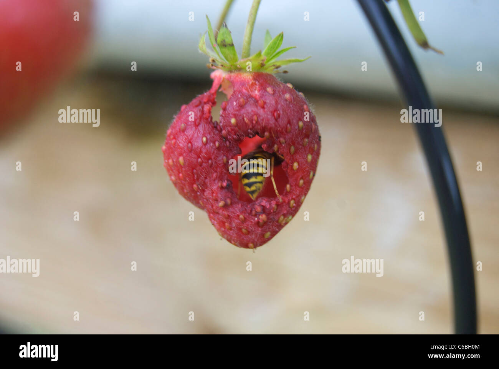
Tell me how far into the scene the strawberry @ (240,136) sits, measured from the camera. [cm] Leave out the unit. 13.5
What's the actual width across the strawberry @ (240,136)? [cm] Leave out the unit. 3.1
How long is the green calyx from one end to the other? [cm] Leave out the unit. 2.2
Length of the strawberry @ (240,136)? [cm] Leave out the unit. 4.4
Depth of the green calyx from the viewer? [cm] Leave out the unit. 13.3
